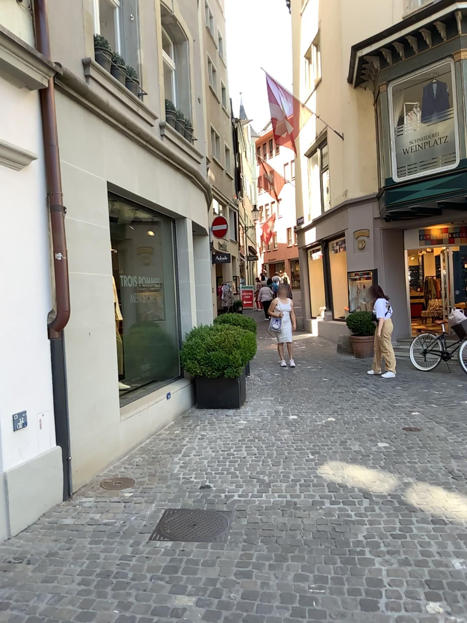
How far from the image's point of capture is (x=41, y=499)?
3.77 meters

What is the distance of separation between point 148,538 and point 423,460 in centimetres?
256

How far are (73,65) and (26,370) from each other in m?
2.63

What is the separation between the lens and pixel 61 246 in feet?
13.0

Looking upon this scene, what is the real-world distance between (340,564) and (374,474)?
1.47 metres

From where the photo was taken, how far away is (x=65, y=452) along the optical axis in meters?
4.03

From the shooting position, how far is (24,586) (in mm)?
2859

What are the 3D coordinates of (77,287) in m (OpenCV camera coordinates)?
(-1.36, -0.20, 4.50)

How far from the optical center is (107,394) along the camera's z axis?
4781mm

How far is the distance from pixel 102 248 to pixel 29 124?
4.36 feet

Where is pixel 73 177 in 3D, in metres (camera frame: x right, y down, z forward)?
(-1.39, -1.14, 4.47)

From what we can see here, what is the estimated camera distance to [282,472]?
450 cm

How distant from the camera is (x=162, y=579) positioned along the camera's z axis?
2.90 meters

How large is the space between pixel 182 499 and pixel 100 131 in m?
3.38

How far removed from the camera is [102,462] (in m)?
4.70

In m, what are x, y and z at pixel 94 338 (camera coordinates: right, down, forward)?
(-1.26, 0.26, 4.66)

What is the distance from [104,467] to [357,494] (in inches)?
88.6

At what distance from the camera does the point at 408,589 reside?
274 centimetres
